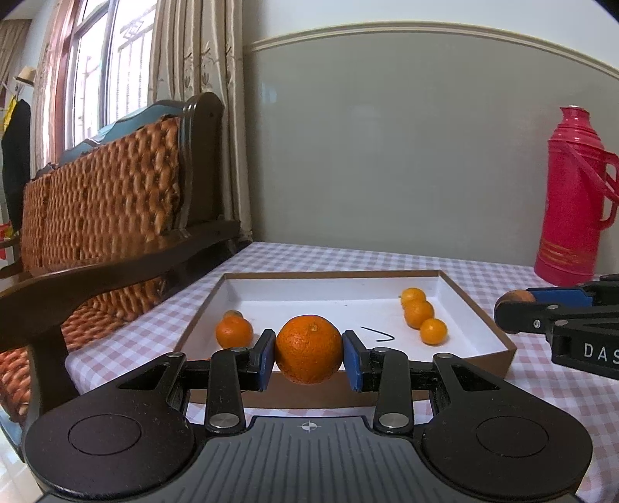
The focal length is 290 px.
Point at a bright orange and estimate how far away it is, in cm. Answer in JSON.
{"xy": [308, 344], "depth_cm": 13.1}
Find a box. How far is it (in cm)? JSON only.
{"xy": [362, 301], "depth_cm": 41.2}
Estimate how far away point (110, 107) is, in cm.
99.9
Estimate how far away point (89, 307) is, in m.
0.733
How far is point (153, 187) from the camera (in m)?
0.593
